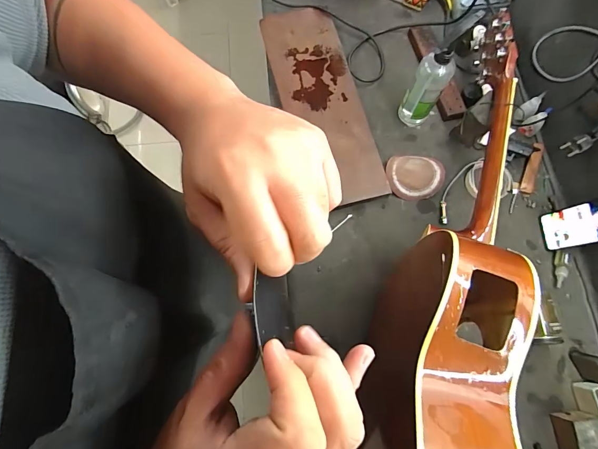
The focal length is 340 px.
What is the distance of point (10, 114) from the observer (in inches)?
7.08

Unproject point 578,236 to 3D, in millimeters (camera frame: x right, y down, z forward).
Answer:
(524, 22, 650)

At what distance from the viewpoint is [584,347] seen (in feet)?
2.155

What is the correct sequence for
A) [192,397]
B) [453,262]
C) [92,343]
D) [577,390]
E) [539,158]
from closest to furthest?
[92,343] < [192,397] < [453,262] < [577,390] < [539,158]

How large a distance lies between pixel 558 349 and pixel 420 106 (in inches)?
21.50

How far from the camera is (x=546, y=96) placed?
2.308 feet

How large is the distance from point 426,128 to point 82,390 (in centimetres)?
79.5

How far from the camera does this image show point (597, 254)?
0.665 metres

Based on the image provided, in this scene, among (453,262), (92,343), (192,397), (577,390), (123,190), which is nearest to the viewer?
(92,343)

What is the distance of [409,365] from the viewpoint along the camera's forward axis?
58.9 centimetres

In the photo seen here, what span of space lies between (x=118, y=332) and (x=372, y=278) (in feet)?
1.853

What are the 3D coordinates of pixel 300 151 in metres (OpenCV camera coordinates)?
(0.001, -0.042, 0.197)

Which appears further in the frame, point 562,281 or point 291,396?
point 562,281

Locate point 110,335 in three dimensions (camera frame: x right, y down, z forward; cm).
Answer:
(-9.6, 5.6, 17.1)

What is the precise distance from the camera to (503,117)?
0.629 metres

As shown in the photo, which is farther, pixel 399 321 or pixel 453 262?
pixel 399 321

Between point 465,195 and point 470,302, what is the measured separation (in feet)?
1.071

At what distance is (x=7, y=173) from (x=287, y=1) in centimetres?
90.3

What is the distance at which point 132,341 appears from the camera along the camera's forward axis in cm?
18.9

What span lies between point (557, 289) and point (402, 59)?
2.013ft

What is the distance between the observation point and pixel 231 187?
0.566 feet

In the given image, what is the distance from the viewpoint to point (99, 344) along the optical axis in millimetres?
162

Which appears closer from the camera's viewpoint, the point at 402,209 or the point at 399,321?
the point at 399,321
